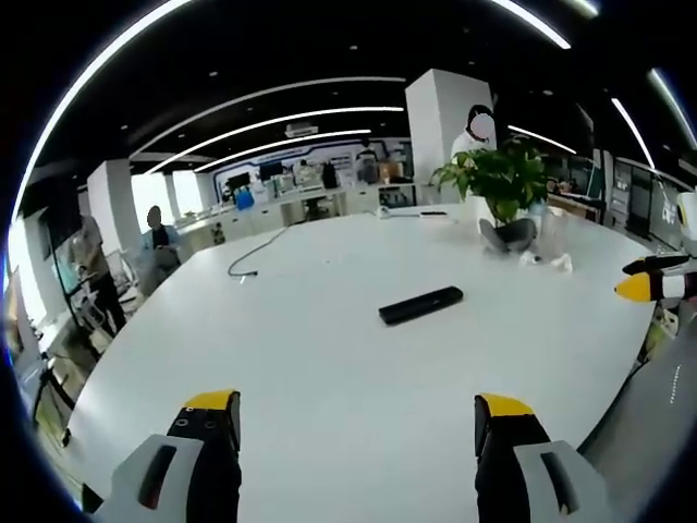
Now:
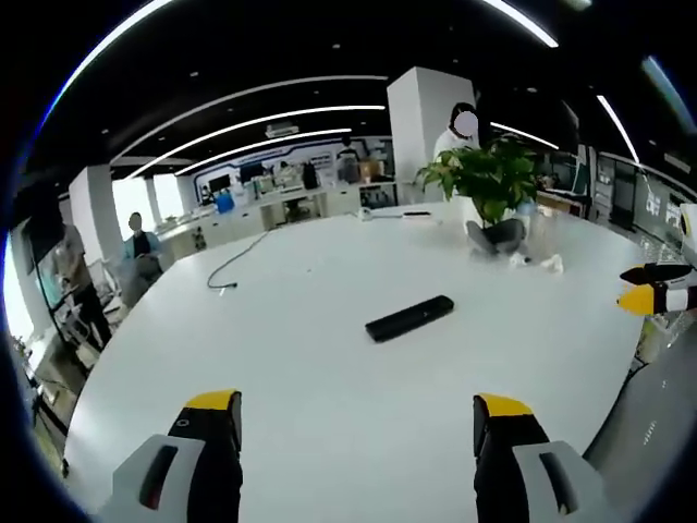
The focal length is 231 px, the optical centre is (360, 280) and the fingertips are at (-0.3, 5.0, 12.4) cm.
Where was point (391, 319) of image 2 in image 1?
[403, 305]
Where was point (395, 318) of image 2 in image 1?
[407, 304]
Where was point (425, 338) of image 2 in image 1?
[434, 326]
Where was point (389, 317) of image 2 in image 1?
[401, 303]
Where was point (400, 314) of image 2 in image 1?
[411, 301]
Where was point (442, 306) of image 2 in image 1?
[452, 296]
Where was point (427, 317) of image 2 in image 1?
[437, 305]
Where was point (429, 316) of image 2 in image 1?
[439, 304]
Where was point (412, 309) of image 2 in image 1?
[423, 297]
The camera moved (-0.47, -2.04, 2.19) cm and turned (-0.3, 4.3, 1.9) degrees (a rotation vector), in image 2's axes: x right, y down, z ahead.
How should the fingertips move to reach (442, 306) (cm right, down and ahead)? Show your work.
Same point in image 1: (452, 296)
Lens distortion: too large to triangulate
Depth ≈ 35.6 cm
Right of the camera ≈ 13.4 cm
Down from the camera ≈ 4.3 cm
Offset = (right, down, depth) − fingertips = (13.4, 4.3, 35.6) − (-0.3, 5.0, 12.4) = (13.7, -0.7, 23.2) cm
Would closing now pinch that exact spot? no
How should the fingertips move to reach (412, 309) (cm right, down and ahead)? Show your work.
Same point in image 1: (423, 297)
Lens distortion: too large to triangulate
Depth ≈ 35.9 cm
Right of the camera ≈ 8.3 cm
Down from the camera ≈ 4.8 cm
Offset = (right, down, depth) − fingertips = (8.3, 4.8, 35.9) − (-0.3, 5.0, 12.4) = (8.6, -0.2, 23.5) cm
Would closing now pinch that exact spot? no
